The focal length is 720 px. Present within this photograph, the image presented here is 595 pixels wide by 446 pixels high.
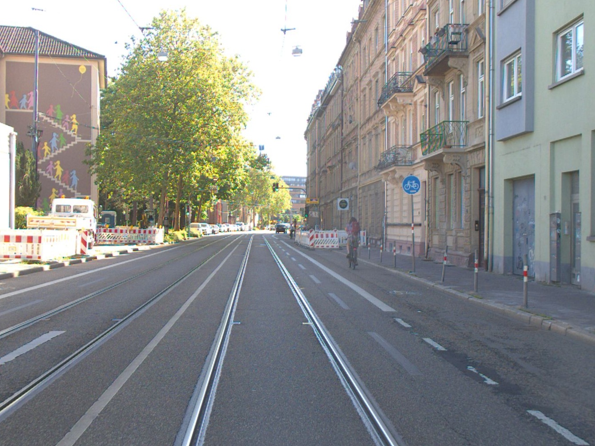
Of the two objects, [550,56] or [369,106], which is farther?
[369,106]

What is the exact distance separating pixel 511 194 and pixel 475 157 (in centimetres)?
322

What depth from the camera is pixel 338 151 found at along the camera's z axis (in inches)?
2657

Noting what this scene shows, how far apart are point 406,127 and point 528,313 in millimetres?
24817

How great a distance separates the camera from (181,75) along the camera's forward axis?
55.1m

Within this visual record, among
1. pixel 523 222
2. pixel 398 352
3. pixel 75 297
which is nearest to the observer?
pixel 398 352

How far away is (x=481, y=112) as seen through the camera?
83.5ft

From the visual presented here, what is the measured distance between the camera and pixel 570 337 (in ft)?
35.5

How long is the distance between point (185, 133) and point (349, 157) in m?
14.4

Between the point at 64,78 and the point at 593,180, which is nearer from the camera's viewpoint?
the point at 593,180

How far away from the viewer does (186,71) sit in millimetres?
54664

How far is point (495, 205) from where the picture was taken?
2316 centimetres

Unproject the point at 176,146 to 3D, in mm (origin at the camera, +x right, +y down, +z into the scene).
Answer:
(-8820, -5303, 52023)

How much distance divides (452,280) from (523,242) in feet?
10.2

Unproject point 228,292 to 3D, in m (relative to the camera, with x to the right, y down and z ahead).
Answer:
(-1.59, 1.51, 16.37)

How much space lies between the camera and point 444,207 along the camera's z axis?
29.5m

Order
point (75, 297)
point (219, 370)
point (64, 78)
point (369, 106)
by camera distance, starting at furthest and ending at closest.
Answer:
point (64, 78), point (369, 106), point (75, 297), point (219, 370)

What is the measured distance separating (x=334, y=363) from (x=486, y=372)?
1691 millimetres

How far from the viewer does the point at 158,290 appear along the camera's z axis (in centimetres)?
1642

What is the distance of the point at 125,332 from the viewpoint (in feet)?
32.5

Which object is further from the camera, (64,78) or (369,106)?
(64,78)

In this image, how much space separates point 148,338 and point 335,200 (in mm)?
61259

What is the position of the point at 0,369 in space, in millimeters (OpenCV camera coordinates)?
(-3098, 1454, 7357)
